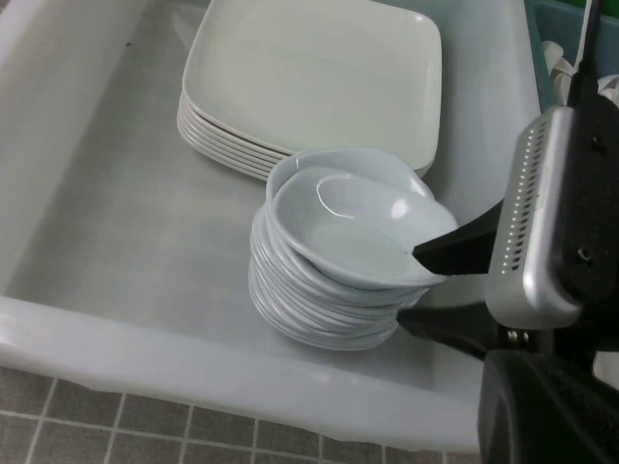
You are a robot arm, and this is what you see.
sensor-to-translucent white plastic tub near (87, 361) distance (cm): 28.2
the point at (463, 24) distance from lens (cm): 63.3
depth at the point at (573, 26) (cm): 69.2
estimated depth of the point at (53, 238) (cm): 46.9
depth excess of the point at (404, 49) over the point at (66, 264) (cm): 15.5
